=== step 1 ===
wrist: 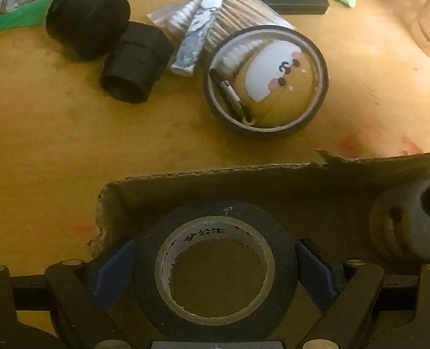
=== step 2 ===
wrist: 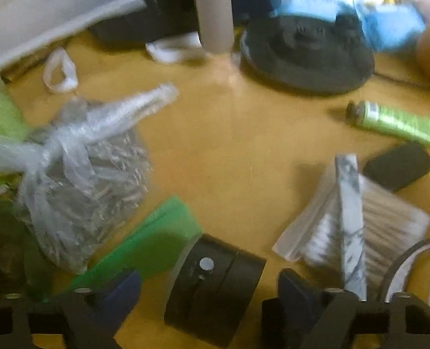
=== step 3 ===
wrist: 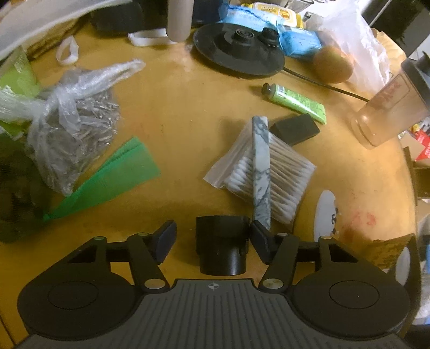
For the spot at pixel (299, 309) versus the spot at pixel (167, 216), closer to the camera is the spot at pixel (299, 309).
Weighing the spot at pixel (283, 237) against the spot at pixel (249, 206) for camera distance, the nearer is the spot at pixel (283, 237).
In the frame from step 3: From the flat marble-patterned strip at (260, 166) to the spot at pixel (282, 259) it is 3 inches.
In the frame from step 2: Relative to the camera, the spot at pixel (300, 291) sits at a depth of 4 inches.
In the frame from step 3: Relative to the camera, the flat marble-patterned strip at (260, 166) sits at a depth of 6 inches.
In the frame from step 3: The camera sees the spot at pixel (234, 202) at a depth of 6 inches.
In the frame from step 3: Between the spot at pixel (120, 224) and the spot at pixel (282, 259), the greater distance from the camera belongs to the spot at pixel (120, 224).
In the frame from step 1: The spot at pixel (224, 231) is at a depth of 5 inches.
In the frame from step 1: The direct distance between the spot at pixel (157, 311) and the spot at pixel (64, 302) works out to 2 inches.
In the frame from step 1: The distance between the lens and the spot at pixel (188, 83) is 6 inches.
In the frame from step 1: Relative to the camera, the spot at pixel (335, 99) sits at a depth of 7 inches.
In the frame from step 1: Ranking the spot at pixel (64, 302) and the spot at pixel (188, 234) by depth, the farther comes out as the spot at pixel (188, 234).
